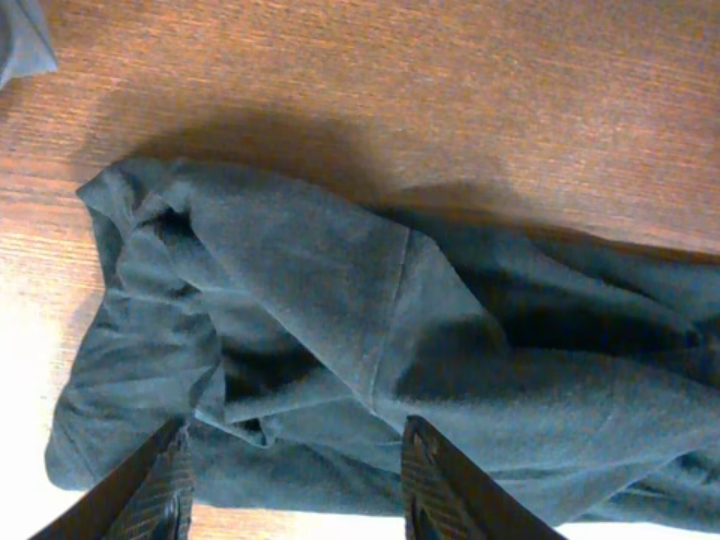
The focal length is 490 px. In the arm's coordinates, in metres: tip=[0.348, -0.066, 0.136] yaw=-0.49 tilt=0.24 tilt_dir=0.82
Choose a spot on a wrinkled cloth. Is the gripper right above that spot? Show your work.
Wrinkled cloth: at (309, 317)
Spot straight below the gripper: (283, 308)
Gap right in the image ≈ 0.010 m
Gap up in the image ≈ -0.004 m
Image right, in the arm's axes = (cos(yaw), sin(yaw)) = (cos(-0.49), sin(-0.49)) = (0.882, -0.471)
Image up, in the arm's axes = (-sin(yaw), cos(yaw)) = (0.471, 0.882)
Move = gap right × image right + gap up × image up = 0.010 × (0.882, -0.471) + (-0.004) × (0.471, 0.882) = (0.007, -0.008) m
Target = tip + move = (0.348, -0.066) + (0.007, -0.008) = (0.355, -0.074) m
Length of the move = √(0.007² + (-0.008)²) = 0.011 m
Lined up (within 0.02 m)? 0.011 < 0.02, so yes
